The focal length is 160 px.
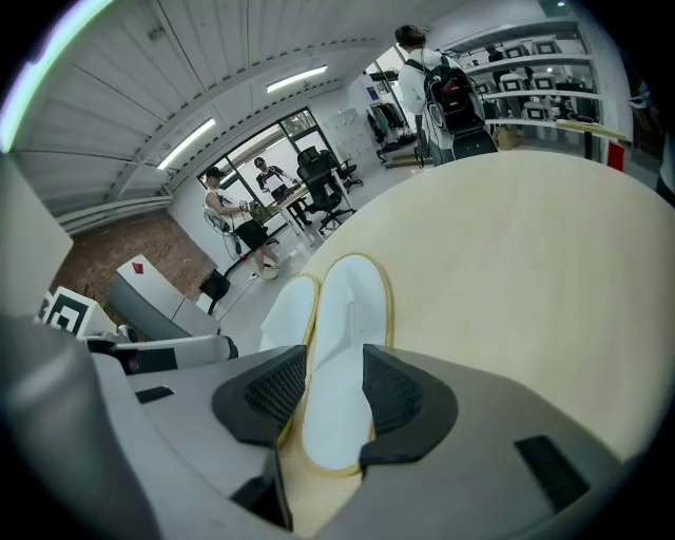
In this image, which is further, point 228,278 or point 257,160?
point 228,278

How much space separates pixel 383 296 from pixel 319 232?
243.1cm

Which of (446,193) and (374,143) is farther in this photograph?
(374,143)

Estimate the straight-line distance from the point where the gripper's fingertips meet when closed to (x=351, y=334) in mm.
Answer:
95

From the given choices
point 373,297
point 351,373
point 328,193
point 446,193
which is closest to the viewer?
point 351,373

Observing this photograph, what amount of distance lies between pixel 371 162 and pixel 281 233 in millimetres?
3196

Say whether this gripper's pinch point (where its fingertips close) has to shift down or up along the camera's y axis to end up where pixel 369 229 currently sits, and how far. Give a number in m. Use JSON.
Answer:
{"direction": "up", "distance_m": 0.137}

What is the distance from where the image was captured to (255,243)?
2092 mm

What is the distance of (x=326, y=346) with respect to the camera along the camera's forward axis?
195mm

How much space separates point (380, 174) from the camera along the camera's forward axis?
362.0 centimetres

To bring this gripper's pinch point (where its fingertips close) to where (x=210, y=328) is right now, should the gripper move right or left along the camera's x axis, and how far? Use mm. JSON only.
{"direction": "left", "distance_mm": 1781}

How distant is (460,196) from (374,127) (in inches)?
210.90

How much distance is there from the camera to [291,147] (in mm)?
3691

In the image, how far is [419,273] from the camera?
206 mm

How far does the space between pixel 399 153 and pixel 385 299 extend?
16.028 feet

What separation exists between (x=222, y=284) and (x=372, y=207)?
3692 millimetres

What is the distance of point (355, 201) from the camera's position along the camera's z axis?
2.921 meters

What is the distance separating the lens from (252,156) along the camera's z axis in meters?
3.445

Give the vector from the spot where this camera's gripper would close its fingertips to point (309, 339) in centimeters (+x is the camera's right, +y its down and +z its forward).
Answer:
(-3.0, 5.4, 11.1)

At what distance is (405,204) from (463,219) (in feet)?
0.537

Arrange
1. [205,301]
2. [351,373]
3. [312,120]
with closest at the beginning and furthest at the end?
[351,373]
[205,301]
[312,120]

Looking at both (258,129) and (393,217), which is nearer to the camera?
(393,217)

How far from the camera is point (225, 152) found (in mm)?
3040

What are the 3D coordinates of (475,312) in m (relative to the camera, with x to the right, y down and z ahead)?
(0.145, 0.049, 0.130)

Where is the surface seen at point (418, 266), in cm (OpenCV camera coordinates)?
(12.0, 0.1, 21.6)

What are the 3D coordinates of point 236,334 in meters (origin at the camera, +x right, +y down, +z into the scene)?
(-1.289, 0.913, 1.812)

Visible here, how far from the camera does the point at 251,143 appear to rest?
10.799 feet
